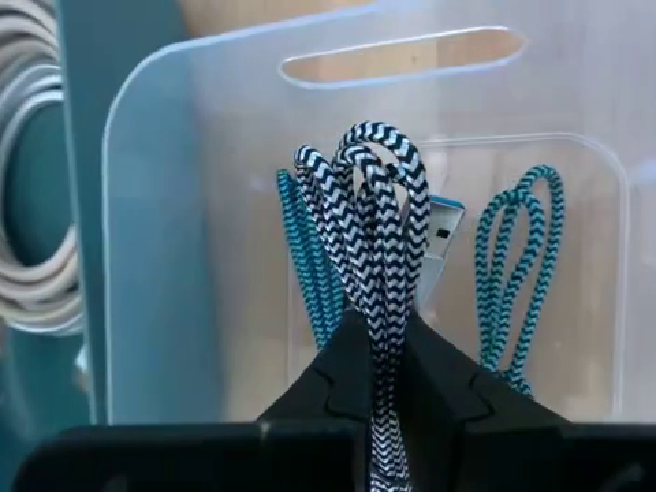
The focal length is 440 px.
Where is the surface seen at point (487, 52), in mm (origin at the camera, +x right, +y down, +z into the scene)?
(55, -66, 151)

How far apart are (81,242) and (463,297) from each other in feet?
0.402

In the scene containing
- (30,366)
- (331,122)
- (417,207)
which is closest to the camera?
(417,207)

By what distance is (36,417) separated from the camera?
239 millimetres

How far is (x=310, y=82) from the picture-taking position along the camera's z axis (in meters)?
0.177

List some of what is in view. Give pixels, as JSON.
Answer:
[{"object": "black-and-white braided USB cable", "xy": [366, 205]}]

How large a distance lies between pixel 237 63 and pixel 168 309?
0.348 feet

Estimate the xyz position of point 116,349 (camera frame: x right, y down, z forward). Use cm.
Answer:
(-5.8, 2.8, 12.2)

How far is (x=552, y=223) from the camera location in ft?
0.467

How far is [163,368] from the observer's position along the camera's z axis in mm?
147

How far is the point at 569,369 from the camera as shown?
0.467ft

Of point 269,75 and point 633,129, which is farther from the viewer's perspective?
point 269,75

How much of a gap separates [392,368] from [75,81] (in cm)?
11.9

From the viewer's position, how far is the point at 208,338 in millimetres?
184

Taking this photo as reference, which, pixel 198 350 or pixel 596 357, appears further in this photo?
pixel 198 350

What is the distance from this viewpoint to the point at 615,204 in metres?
0.136

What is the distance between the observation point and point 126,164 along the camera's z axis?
0.399 ft

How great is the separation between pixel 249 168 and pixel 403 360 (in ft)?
0.414
